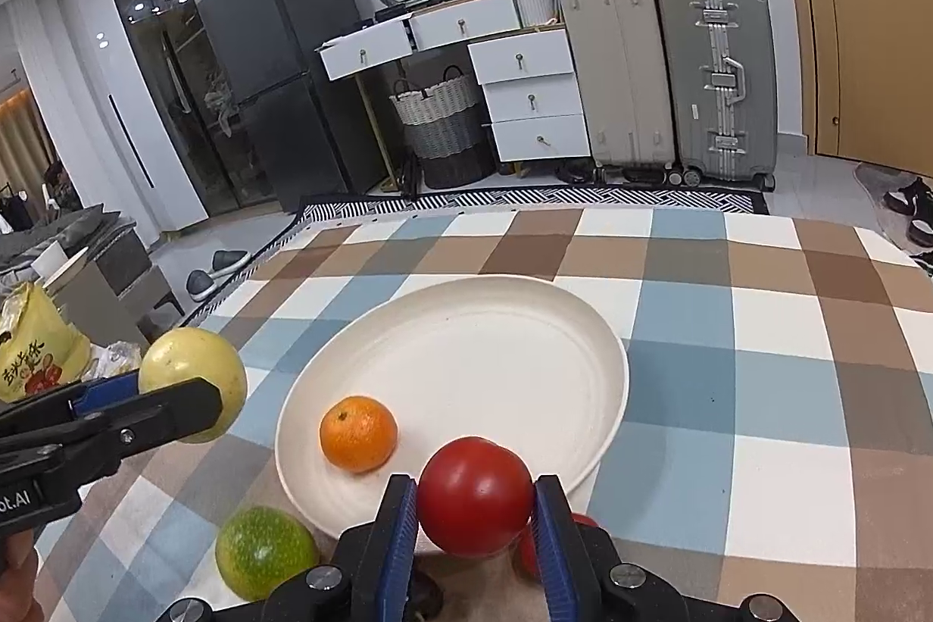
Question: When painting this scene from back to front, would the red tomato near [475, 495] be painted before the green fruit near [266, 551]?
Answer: no

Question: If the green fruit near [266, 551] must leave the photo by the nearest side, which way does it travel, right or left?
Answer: left

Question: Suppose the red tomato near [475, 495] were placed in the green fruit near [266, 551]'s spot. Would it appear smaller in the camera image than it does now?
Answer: yes

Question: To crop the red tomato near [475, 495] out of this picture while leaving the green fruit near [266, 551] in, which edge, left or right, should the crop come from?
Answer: right

